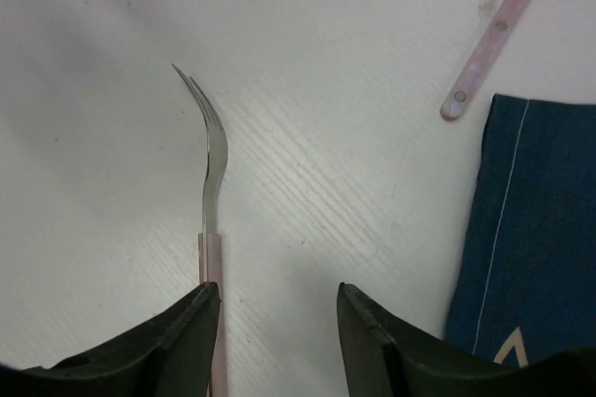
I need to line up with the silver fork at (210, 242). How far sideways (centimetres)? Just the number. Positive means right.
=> -3.9
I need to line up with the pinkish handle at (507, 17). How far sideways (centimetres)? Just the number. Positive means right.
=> 12.8
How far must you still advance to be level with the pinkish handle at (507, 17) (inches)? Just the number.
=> 6.0
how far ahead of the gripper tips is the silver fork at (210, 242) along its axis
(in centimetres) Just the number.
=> 6.7
